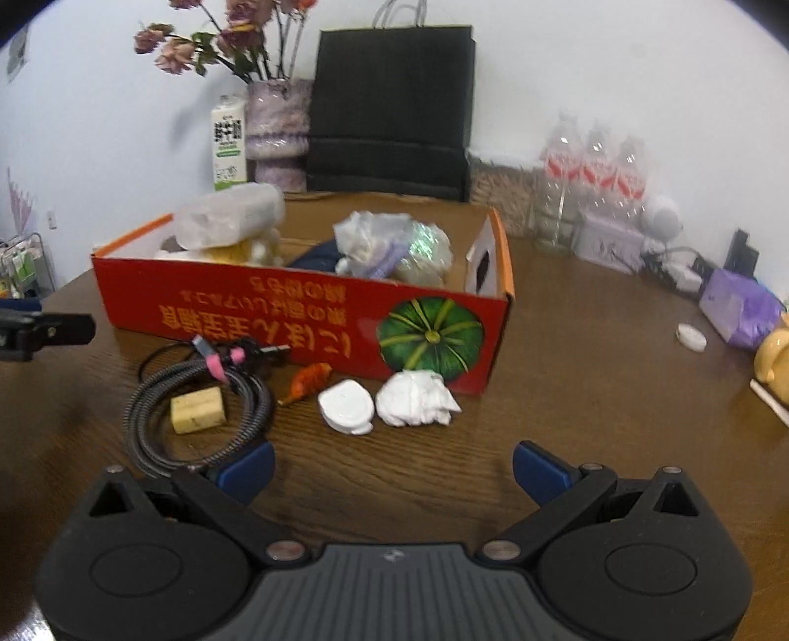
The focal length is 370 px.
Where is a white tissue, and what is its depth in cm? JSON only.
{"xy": [412, 397], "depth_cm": 19.8}
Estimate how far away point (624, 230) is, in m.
0.45
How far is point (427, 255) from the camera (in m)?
0.31
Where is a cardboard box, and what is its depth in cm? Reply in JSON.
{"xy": [368, 328], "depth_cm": 20.9}
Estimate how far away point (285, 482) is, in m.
0.17
